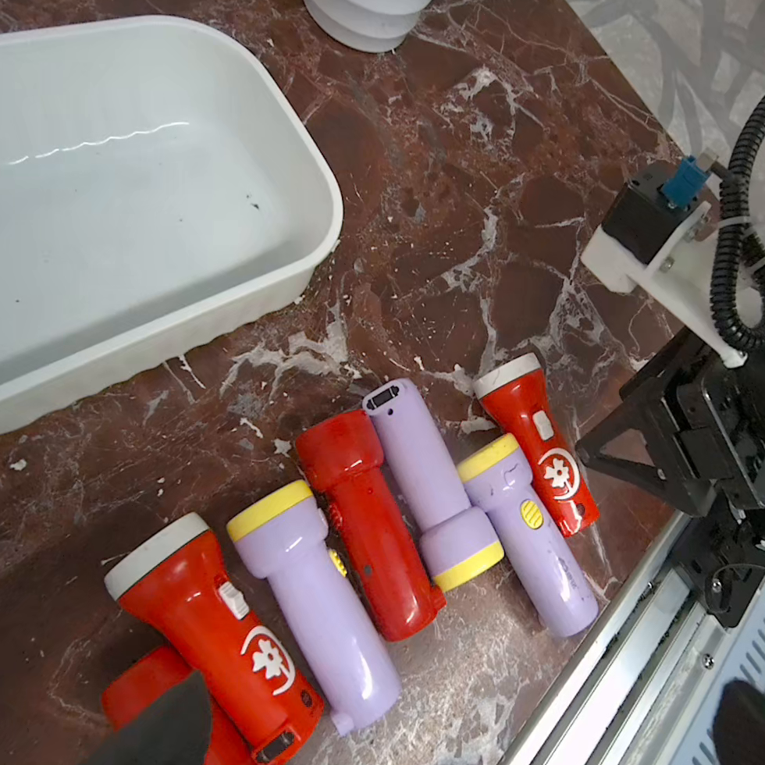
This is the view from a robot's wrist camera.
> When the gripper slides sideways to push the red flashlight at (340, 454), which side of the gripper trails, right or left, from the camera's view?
right
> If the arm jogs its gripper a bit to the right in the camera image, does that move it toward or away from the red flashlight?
away from
